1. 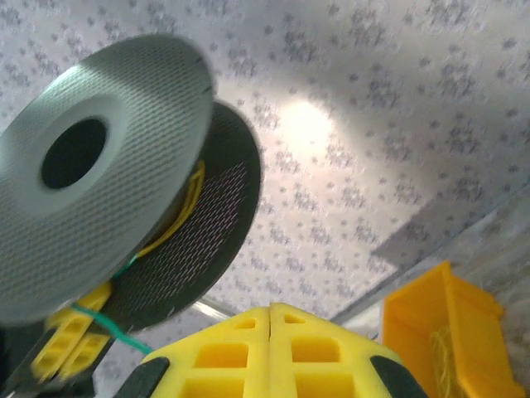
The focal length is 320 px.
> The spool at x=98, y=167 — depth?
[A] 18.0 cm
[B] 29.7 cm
[A]
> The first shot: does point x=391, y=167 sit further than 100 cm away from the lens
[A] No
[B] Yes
[A]
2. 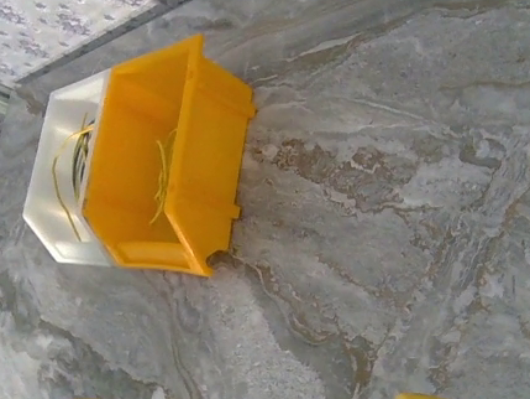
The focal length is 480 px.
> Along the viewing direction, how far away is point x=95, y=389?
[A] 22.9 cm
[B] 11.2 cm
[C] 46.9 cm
[C]
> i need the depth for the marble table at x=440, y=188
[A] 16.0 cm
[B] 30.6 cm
[B]
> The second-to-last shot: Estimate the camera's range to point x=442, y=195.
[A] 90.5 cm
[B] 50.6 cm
[B]
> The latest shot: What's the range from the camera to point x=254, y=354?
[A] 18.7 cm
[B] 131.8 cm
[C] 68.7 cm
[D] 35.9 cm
[D]
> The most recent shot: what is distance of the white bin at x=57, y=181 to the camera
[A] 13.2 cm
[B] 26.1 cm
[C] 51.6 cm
[C]
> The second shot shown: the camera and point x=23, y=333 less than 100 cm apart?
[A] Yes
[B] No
[A]
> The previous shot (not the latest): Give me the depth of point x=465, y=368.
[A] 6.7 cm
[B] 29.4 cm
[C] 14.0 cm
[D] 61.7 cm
[B]
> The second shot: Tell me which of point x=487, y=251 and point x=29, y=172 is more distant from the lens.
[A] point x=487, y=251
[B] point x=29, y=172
[B]
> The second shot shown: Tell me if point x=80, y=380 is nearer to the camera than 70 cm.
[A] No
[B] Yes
[B]
